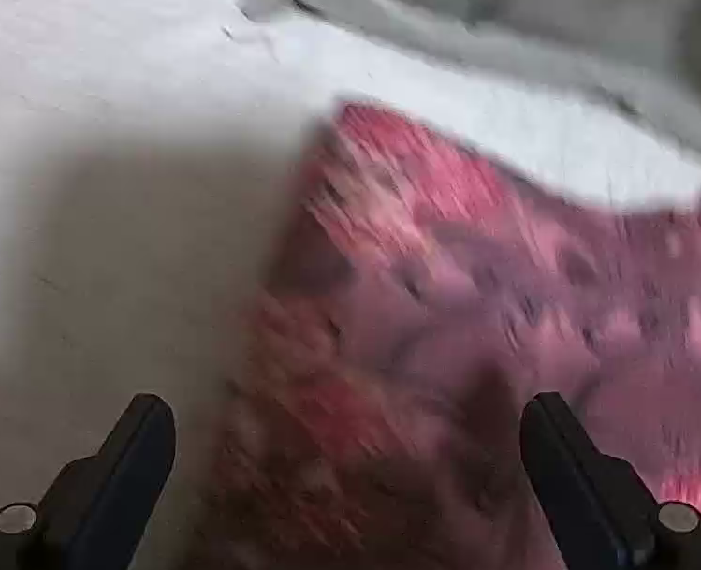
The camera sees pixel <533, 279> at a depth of 14.6 centimetres.
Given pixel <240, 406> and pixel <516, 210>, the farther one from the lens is pixel <516, 210>.
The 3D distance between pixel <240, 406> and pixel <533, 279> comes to 8.1 centimetres.
